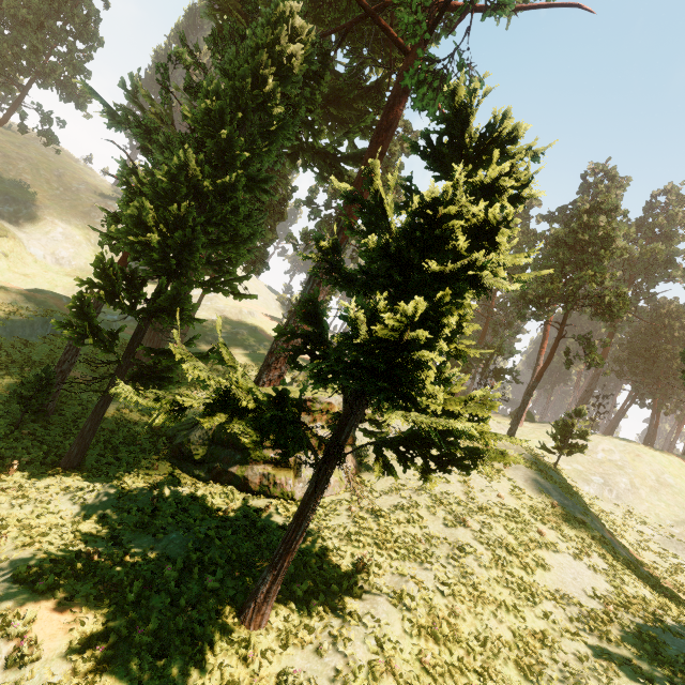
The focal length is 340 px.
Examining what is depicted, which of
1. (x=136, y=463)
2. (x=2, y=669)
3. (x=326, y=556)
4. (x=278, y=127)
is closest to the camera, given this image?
(x=2, y=669)

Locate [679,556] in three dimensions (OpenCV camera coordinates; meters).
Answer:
(23.00, 14.59, 23.41)

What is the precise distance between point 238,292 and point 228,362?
30.6 feet

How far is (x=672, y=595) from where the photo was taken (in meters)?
17.2

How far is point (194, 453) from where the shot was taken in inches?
702

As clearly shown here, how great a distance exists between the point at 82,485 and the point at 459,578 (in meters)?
15.6

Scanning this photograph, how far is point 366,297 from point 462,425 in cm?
612

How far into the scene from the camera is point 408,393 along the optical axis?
775 centimetres

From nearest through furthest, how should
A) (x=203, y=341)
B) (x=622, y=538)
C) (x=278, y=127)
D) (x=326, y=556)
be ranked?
(x=326, y=556) < (x=278, y=127) < (x=622, y=538) < (x=203, y=341)

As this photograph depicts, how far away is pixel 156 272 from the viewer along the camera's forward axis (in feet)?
51.7

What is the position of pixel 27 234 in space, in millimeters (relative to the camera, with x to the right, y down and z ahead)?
(-45584, -15556, 49531)

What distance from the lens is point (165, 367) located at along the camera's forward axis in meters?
19.4

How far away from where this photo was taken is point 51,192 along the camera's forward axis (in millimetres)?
61281

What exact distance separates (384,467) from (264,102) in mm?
16907

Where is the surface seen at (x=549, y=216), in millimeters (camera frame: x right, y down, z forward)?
(28250, -17155, 46719)

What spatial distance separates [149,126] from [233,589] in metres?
24.7

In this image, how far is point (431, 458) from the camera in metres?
9.59

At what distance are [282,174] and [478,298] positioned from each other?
1460 inches

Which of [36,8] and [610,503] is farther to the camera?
[36,8]

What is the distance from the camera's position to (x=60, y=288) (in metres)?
45.6

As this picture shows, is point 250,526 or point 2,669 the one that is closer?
point 2,669

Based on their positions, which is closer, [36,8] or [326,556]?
[326,556]

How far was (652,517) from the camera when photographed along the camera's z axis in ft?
90.4
